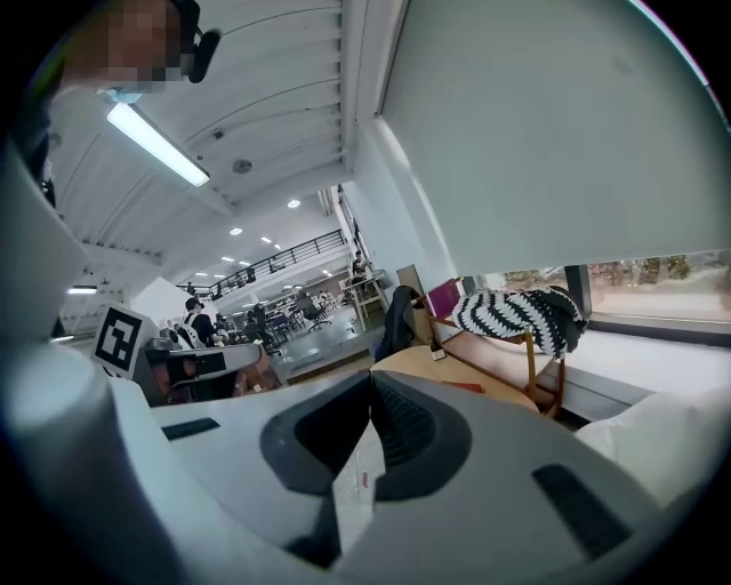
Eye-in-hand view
Question: Is pixel (265, 183) at a shallower depth than pixel (465, 251)? Format: JSON
Answer: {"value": false}

Question: What's the depth of pixel (290, 290) in this frame in feet? Format: JSON
Answer: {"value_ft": 13.1}

Question: How far does the camera sit from pixel (363, 352) in feet? Format: JSON
Answer: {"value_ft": 7.3}

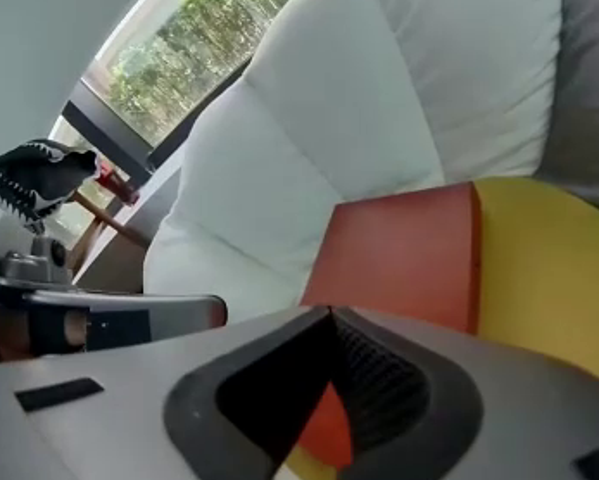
Question: Is pixel (390, 208) at a shallower depth than pixel (278, 132)? Format: JSON
Answer: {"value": true}

Question: What's the depth of pixel (523, 140) in this frame in feet? Format: JSON
Answer: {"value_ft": 0.7}

Question: How far does the camera sit from pixel (140, 175) in feet? Format: JSON
Answer: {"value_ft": 2.7}

